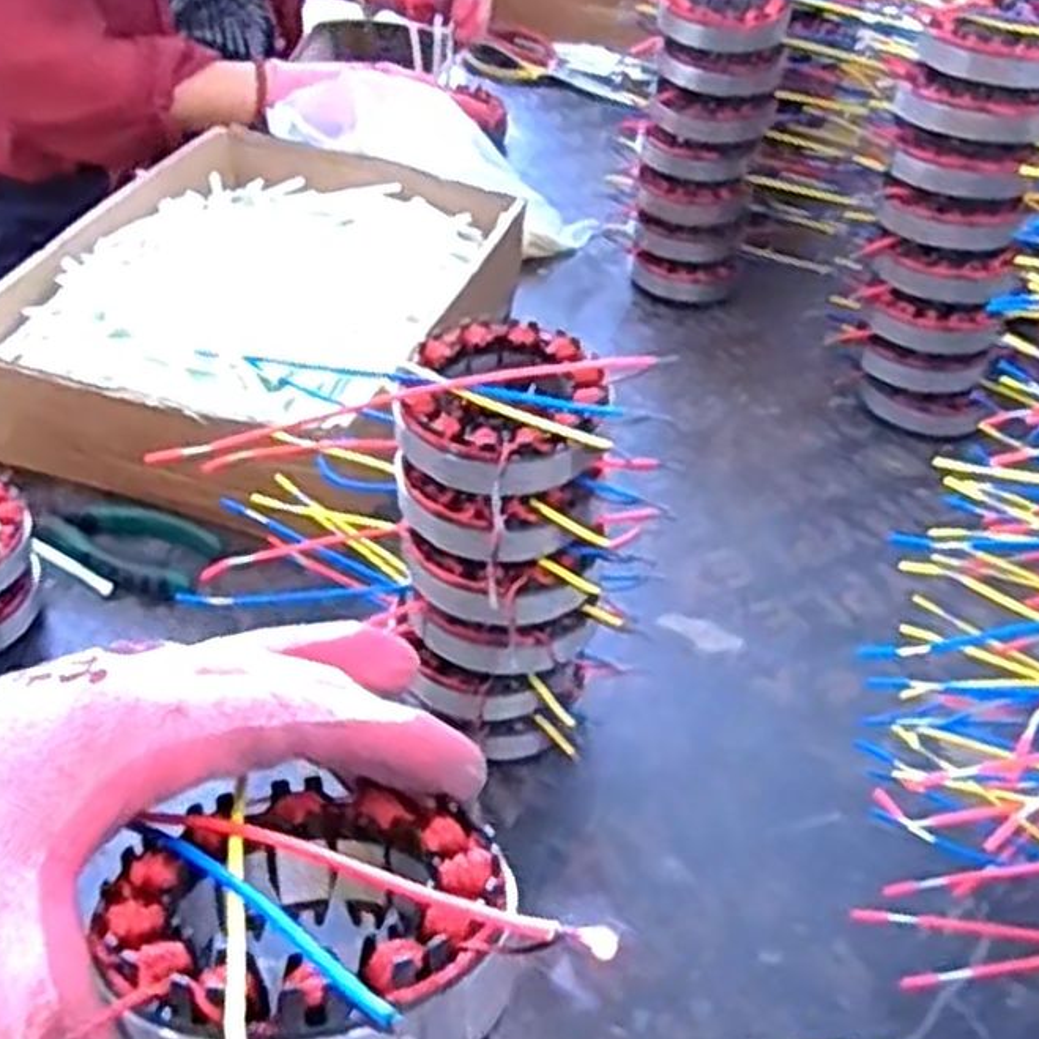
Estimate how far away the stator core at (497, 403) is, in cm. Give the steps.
Edge pixels: (394, 408), (606, 408)
Real size ~ 8.6 cm
Size in pixels = 606 - 394 = 212 px
Focal length ~ 1260 px
Depth = focal length * real size / size in pixels = 1260 * 8.6 / 212 = 51.1 cm
